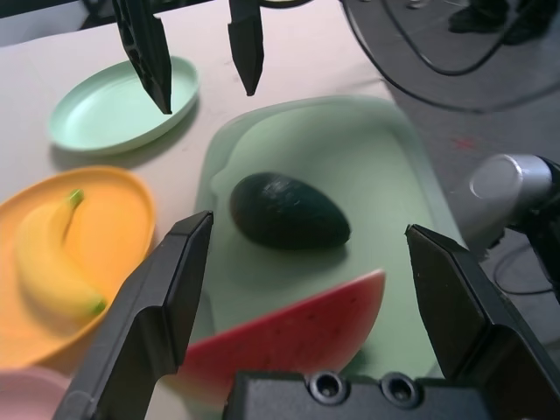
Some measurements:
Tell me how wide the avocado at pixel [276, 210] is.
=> 5.4 centimetres
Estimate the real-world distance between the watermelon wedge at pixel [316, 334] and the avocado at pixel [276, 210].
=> Around 9.0 centimetres, point to point.
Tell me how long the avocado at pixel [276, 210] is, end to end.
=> I make the avocado at pixel [276, 210] about 8.9 centimetres.
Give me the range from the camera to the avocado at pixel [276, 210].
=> Maybe 24.1 centimetres.
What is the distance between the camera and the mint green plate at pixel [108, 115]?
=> Depth: 44.7 centimetres.
